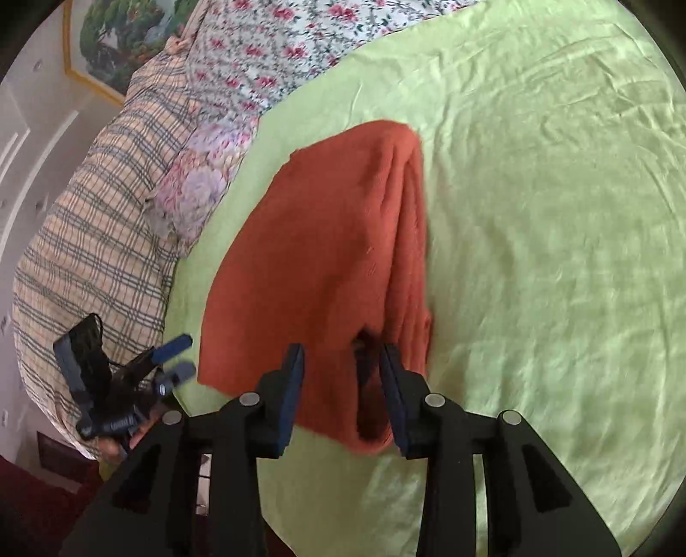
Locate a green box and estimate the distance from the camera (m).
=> I can't tell, because I don't see any green box.
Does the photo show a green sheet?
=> yes
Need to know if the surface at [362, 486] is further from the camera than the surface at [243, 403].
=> yes
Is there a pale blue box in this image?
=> no
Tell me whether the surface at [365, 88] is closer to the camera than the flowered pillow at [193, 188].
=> yes
